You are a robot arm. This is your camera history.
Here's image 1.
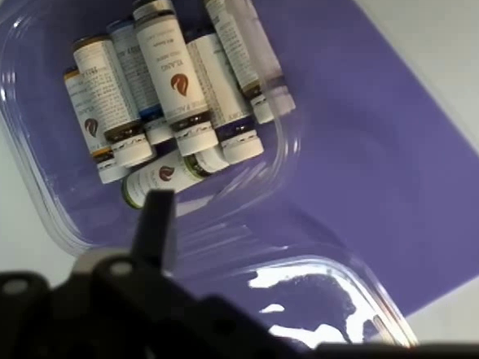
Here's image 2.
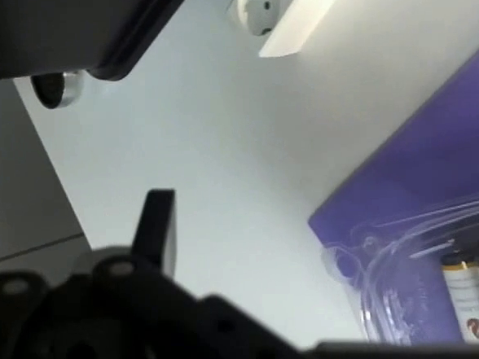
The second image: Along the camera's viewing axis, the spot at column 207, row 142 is fifty-four centimetres out.
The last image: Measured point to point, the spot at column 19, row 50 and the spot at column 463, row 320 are forty-one centimetres apart.
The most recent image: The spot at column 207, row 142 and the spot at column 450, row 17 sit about twenty-six centimetres from each other.
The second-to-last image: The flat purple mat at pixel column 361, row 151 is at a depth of thirty-two centimetres.
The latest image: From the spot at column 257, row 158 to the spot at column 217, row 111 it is six centimetres.
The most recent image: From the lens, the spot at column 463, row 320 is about thirty-six centimetres away.
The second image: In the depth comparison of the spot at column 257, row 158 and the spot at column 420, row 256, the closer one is the spot at column 420, row 256.
